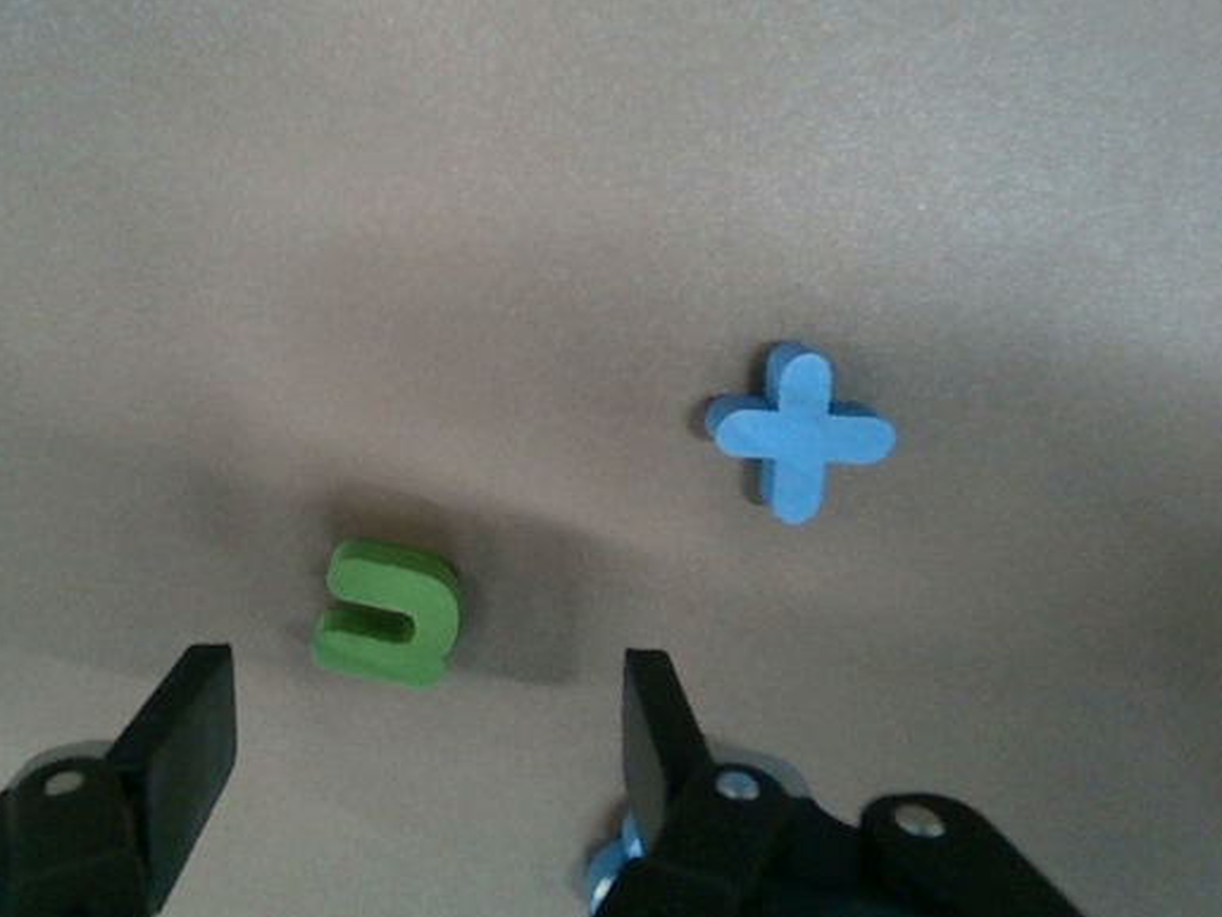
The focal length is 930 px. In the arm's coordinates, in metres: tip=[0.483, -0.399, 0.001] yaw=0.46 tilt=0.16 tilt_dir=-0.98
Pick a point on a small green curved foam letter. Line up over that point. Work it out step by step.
Small green curved foam letter: pixel (387, 613)
Going straight down, the gripper lands at: (427, 690)
Error right in the picture ≈ -0.007 m
Error up in the picture ≈ 0.018 m
Picture right, in the arm's axes = (cos(yaw), sin(yaw)) = (cos(0.46), sin(0.46)) = (0.896, 0.444)
Picture up, in the arm's axes = (-sin(yaw), cos(yaw)) = (-0.444, 0.896)
Move = error right × picture right + error up × picture up = -0.007 × (0.896, 0.444) + 0.018 × (-0.444, 0.896) = (-0.014, 0.013) m
New position = tip + move = (0.483, -0.399) + (-0.014, 0.013) = (0.469, -0.386) m
Distance to move = √((-0.014)² + 0.013²) = 0.019 m
Lined up to begin with (within 0.02 m)? 0.019 < 0.02, so yes
